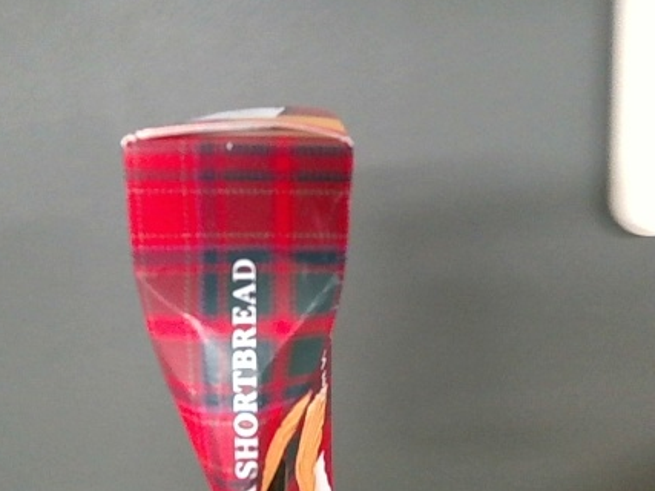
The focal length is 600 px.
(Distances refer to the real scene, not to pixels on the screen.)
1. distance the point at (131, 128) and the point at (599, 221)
0.373 m
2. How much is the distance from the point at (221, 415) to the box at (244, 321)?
0.020 m
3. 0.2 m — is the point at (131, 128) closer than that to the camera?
No
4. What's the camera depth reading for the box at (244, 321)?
0.113 m
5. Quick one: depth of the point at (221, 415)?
0.115 m
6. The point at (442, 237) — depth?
0.484 m
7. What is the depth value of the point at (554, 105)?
0.465 m
